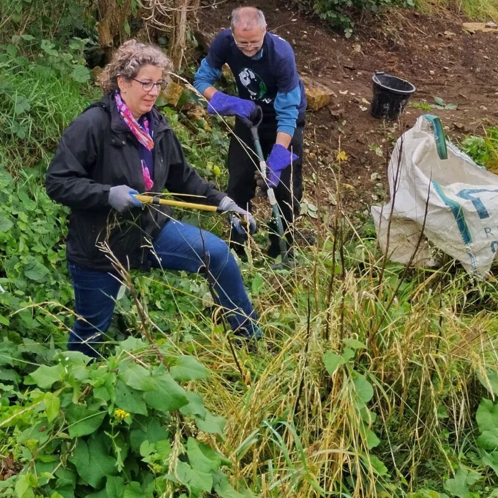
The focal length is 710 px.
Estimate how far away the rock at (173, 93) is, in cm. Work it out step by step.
Edge pixels: (176, 82), (165, 104)
Actual size ≈ 20.5 cm
Size in pixels = sqrt((176 - 165)^2 + (104 - 82)^2) = 25 px
Depth = focal length * actual size / size in pixels = 710 * 20.5 / 25 = 582.2 cm
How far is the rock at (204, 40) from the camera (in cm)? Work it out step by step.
Edge pixels: (193, 32), (213, 40)
Actual size ≈ 20.3 cm
Size in pixels = sqrt((213 - 193)^2 + (40 - 32)^2) = 22 px
Depth = focal length * actual size / size in pixels = 710 * 20.3 / 22 = 655.1 cm
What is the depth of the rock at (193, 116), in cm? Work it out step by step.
Edge pixels: (179, 111), (209, 123)
Actual size ≈ 27.7 cm
Size in pixels = sqrt((209 - 179)^2 + (123 - 111)^2) = 32 px
Depth = focal length * actual size / size in pixels = 710 * 27.7 / 32 = 614.6 cm
